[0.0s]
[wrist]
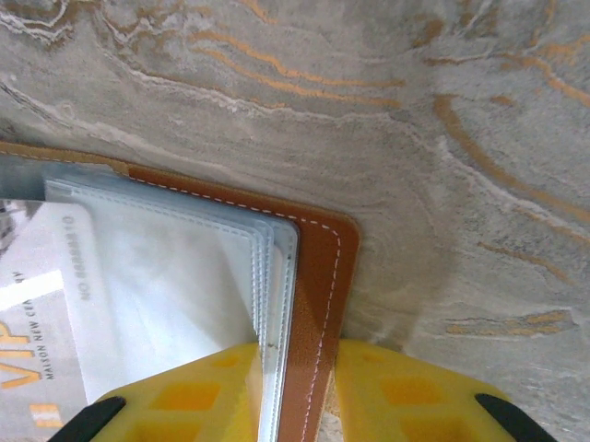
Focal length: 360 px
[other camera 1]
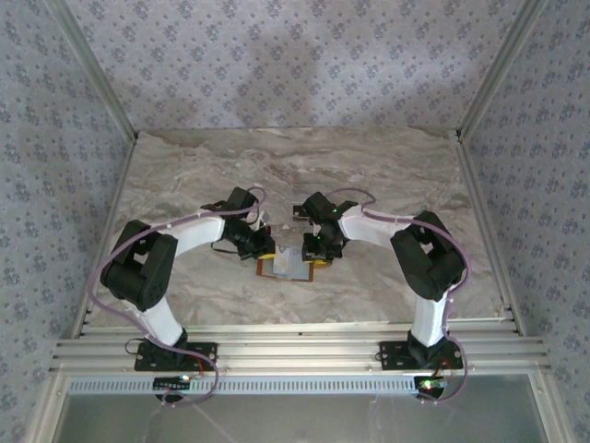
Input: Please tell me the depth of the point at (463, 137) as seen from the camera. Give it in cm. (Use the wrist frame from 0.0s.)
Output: 6
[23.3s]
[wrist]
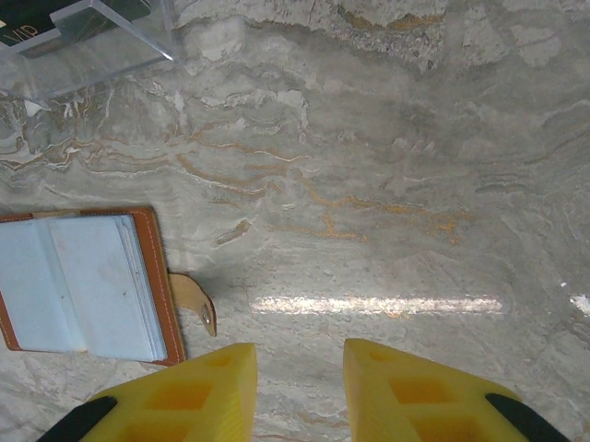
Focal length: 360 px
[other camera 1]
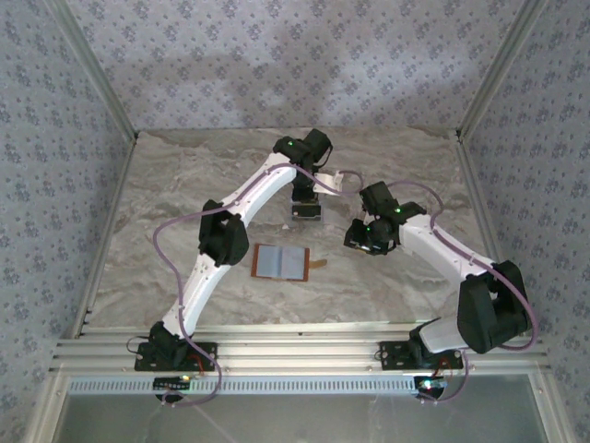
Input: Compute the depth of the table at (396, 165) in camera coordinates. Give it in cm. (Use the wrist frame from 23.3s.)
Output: 15
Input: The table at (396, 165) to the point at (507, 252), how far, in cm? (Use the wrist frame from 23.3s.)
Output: 6
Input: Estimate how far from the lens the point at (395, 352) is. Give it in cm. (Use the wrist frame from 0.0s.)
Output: 8
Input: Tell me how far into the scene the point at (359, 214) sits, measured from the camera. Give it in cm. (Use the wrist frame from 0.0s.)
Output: 8
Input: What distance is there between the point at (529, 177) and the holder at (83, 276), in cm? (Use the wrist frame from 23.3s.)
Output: 24
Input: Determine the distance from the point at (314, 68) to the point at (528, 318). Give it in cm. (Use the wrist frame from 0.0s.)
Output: 7
